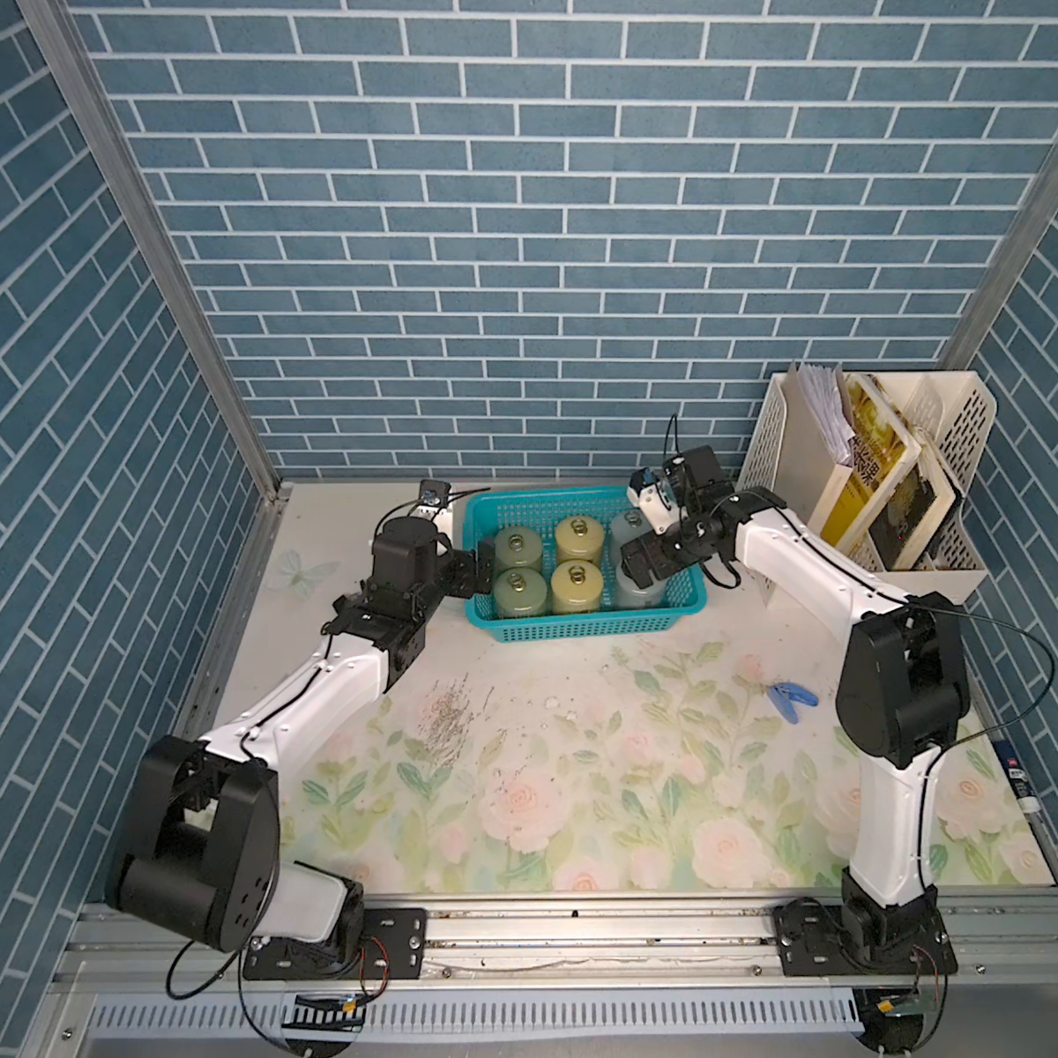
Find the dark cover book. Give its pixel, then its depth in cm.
(922, 495), 95.4 cm
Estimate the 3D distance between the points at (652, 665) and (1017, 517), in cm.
56.9
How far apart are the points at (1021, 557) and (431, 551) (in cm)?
83.5
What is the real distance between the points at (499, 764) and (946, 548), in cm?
82.2
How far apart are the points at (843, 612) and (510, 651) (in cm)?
55.0
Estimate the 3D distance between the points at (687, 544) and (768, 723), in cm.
32.0
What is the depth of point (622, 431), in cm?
118.6
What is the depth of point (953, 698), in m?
0.558
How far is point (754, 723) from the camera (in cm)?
93.3
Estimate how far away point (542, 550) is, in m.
1.028
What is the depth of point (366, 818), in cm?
84.8
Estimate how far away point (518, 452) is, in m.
1.228
